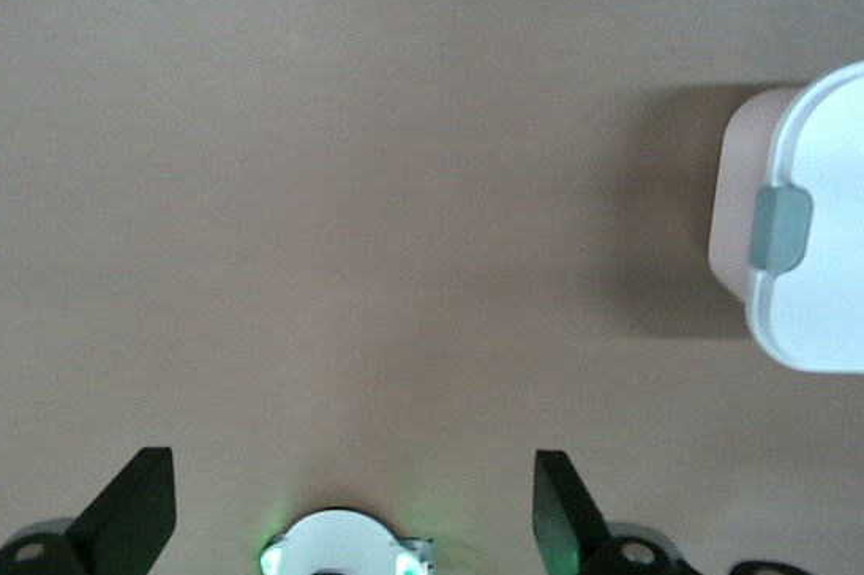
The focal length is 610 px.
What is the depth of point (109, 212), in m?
0.624
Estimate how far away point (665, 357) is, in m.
0.643
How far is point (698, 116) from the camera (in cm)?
57.5
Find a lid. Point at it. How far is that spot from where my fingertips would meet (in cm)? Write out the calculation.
Where the fingertips would meet: pixel (353, 483), depth ≈ 16.4 cm
Lid: pixel (820, 253), depth ≈ 45.0 cm
Forward = object depth - fingertip depth = 45.0 - 16.4 = 28.6 cm
Right of the fingertips ≈ 32.8 cm
Down from the fingertips ≈ -6.1 cm
Total distance = √(forward² + right² + down²) = √(28.6² + 32.8² + (-6.1)²) = 43.9 cm
